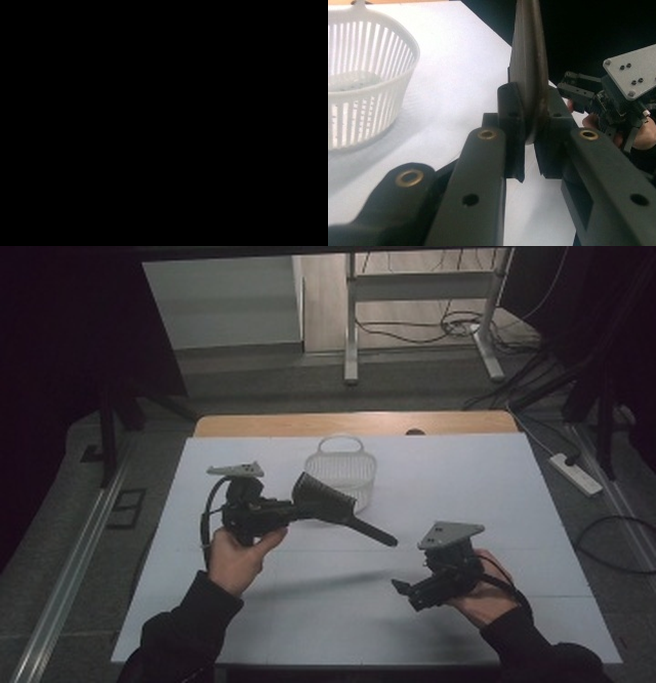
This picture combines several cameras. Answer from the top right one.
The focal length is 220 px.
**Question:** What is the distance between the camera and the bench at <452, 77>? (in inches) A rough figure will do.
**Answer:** The camera is 15 inches from the bench at <452, 77>.

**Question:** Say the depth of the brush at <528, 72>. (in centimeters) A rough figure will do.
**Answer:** About 9 centimeters from the camera.

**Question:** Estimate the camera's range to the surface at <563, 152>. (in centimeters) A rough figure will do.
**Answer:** Estimated at 9 centimeters.

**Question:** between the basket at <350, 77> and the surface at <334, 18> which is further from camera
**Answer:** The basket at <350, 77> is further away.

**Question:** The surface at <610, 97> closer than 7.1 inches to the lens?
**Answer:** no

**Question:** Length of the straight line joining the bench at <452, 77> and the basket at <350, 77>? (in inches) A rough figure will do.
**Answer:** 6 inches or so.

